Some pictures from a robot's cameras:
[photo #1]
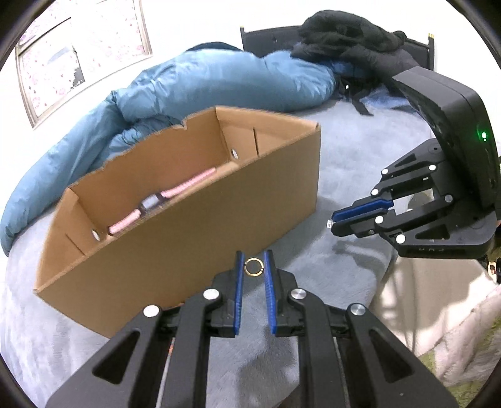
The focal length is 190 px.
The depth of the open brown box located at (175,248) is 131mm.
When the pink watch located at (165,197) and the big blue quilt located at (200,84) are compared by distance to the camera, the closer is the pink watch.
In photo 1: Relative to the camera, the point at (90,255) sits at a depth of 90mm.
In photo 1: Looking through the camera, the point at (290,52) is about 704mm away.
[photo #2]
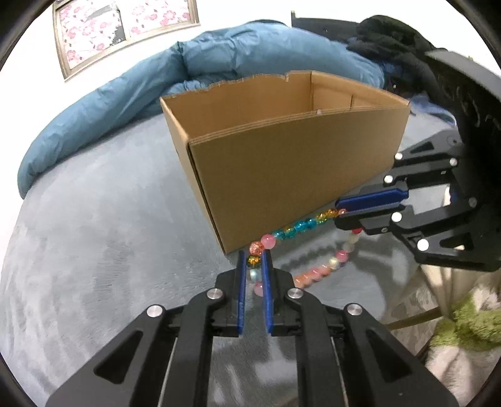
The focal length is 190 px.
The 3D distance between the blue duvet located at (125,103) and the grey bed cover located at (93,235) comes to 495mm.
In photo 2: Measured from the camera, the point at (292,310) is 72mm away.
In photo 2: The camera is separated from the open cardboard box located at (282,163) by 127mm.
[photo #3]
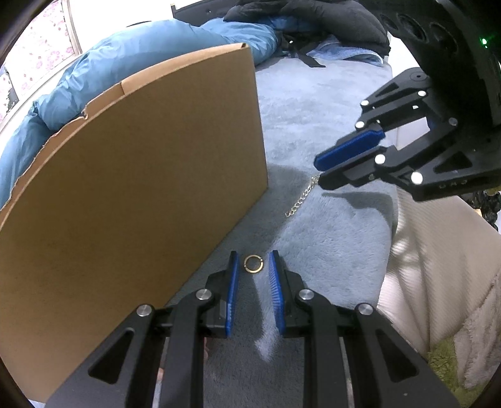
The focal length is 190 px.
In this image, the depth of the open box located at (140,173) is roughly 63mm.
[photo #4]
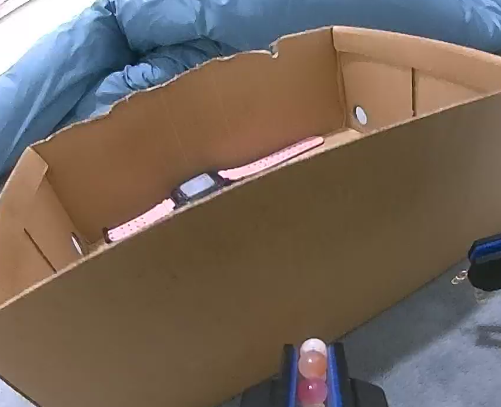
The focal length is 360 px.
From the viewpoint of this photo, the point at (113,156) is 298mm away.
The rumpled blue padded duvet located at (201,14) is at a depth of 502mm.
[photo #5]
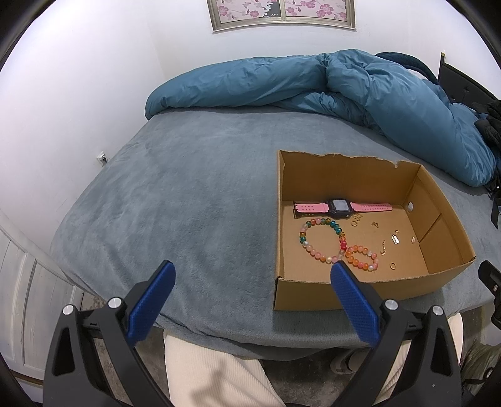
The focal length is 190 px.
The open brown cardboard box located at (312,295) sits 177mm from the camera.
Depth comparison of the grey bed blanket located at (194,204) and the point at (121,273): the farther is the grey bed blanket located at (194,204).
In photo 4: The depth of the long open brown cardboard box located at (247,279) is 125mm.
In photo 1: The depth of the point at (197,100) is 436mm.
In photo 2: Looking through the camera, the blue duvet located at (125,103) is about 453mm away.
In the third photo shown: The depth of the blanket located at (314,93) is 300mm.
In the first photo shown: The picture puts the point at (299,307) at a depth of 69mm.
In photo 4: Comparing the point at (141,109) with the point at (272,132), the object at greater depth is the point at (272,132).
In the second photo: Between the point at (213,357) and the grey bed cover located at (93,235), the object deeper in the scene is the grey bed cover located at (93,235).
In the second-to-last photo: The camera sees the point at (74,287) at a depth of 100mm.
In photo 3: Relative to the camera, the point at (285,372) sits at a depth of 75mm.
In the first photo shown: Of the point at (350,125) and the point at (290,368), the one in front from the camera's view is the point at (290,368).
